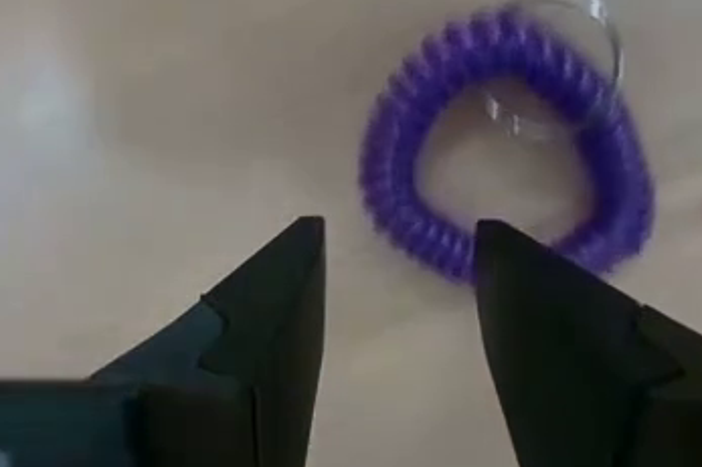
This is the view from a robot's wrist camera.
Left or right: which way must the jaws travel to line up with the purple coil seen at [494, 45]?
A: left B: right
B
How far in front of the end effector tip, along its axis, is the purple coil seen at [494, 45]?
1.2 centimetres
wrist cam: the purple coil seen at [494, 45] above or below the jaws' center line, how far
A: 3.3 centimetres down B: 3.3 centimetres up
B
